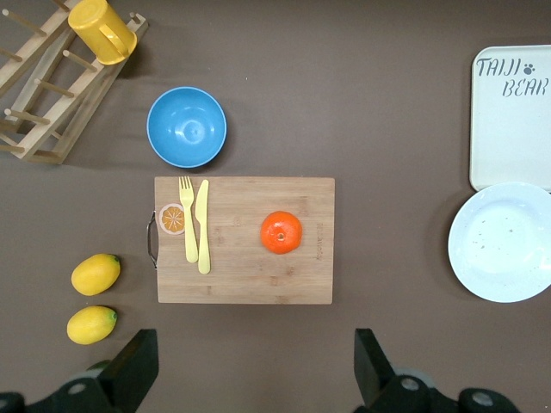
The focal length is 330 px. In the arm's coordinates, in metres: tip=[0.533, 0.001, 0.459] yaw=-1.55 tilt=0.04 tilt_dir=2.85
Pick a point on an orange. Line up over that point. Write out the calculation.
Orange: pixel (281, 227)
Spot straight below the gripper: (274, 218)
Gap right in the image ≈ 0.011 m
Gap up in the image ≈ -0.015 m
Image right, in the arm's axes = (cos(yaw), sin(yaw)) = (cos(-1.55), sin(-1.55)) = (0.021, -1.000)
Image up, in the arm's axes = (-sin(yaw), cos(yaw)) = (1.000, 0.021)
Move = gap right × image right + gap up × image up = 0.011 × (0.021, -1.000) + (-0.015) × (1.000, 0.021) = (-0.015, -0.011) m
Goal = tip + move = (0.533, 0.001) + (-0.015, -0.011) = (0.518, -0.010) m
Distance to move = √((-0.015)² + (-0.011)²) = 0.019 m
Lined up before the move (within 0.02 m)? 0.019 < 0.02, so yes
